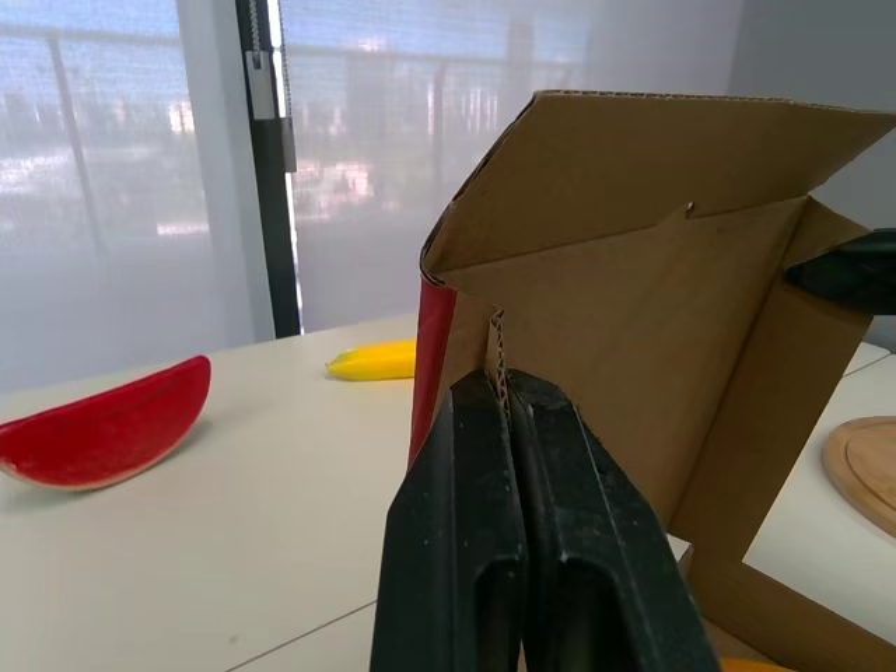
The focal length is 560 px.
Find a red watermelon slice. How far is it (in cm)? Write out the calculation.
Position in the image: (105, 427)
Endpoints: (98, 394), (127, 477)
Size in the image = √((127 − 98)² + (477 − 394)²) = 88 px
Physical size ≈ 6.3 cm
Depth = focal length × physical size ÷ size in the image = 560 × 6.3 ÷ 88 = 40.1 cm
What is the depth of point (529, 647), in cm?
6.3
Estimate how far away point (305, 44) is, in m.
0.706
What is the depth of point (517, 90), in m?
0.868
